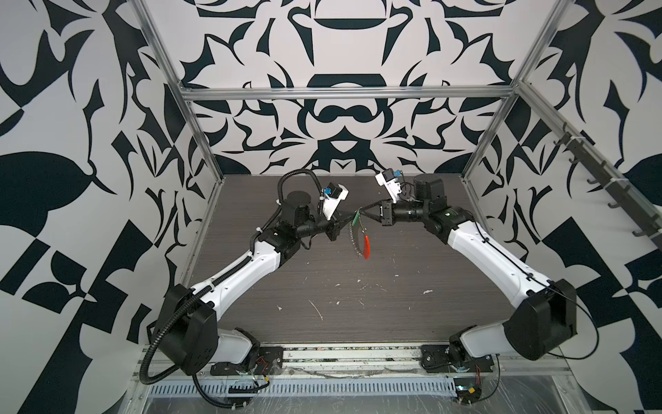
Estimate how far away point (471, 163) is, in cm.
121.6
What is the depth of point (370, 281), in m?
0.916
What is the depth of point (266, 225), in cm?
63.6
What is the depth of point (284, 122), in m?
1.079
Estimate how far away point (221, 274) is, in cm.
48.7
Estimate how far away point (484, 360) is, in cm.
75.3
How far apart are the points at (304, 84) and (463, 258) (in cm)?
77.4
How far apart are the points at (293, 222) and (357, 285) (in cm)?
42.9
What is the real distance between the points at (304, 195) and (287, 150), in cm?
60.6
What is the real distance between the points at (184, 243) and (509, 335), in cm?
104.9
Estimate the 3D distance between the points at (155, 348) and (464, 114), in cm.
117.7
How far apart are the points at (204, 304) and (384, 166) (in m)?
1.014
